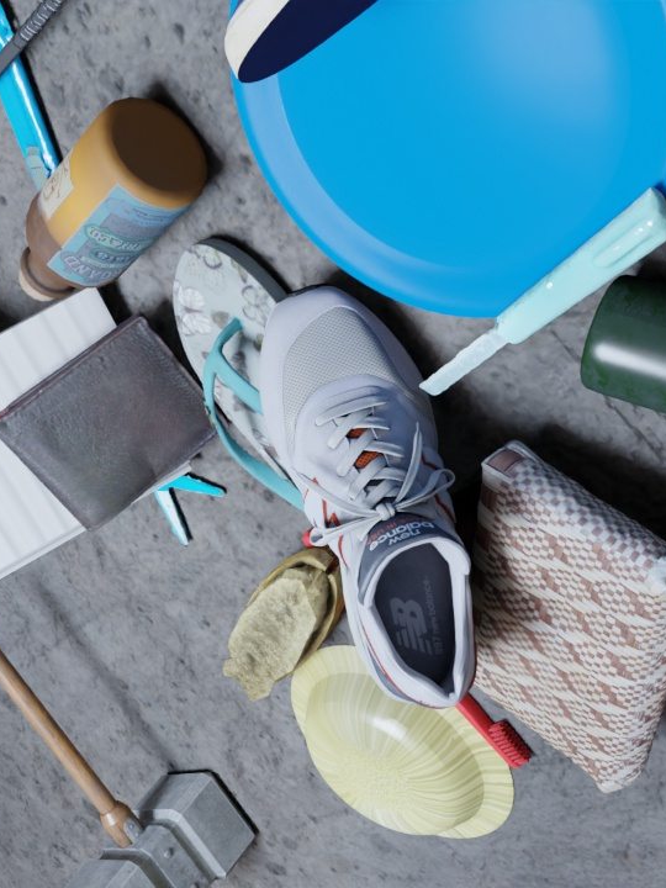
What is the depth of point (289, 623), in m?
0.773
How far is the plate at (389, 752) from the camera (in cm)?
82.2
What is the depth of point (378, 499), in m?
0.538
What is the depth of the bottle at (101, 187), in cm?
66.1
